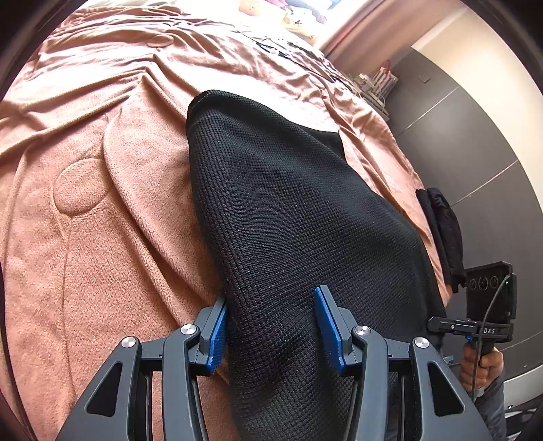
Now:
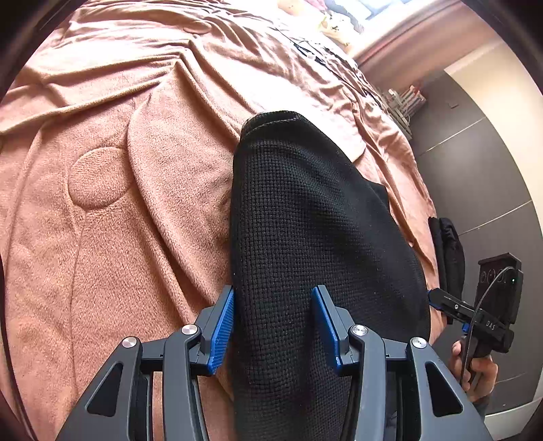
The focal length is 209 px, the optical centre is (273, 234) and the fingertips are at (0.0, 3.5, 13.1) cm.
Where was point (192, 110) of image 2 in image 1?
[161, 116]
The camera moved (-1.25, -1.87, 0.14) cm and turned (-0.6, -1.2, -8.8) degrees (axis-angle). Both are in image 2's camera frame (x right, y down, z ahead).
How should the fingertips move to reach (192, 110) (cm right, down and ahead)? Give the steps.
Same point in image 1: (161, 116)
Lens distortion: too large to triangulate
Estimated depth ≈ 16.5 cm
Right of the camera ≈ -7.8 cm
Down from the camera ≈ -12.0 cm
Offset = (right, down, depth) − fingertips = (-7.8, -12.0, 16.5) − (0.0, 3.5, 13.1) = (-7.8, -15.5, 3.4) cm
Between the fingers? no
